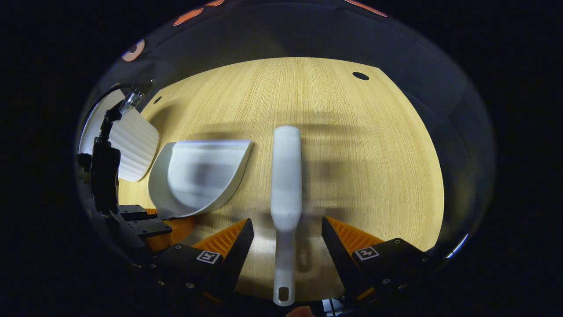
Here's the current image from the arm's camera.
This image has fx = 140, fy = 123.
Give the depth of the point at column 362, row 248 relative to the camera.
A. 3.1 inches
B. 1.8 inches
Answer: A. 3.1 inches
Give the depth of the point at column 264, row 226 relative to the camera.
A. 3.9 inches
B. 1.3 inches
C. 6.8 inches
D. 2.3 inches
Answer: C. 6.8 inches
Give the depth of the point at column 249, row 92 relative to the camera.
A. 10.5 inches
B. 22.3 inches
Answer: A. 10.5 inches
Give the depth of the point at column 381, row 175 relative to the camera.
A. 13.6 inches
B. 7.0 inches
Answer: B. 7.0 inches
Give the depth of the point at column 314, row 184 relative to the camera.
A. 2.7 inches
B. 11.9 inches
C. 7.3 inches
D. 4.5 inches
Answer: C. 7.3 inches
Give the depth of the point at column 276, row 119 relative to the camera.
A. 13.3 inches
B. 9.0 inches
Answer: B. 9.0 inches
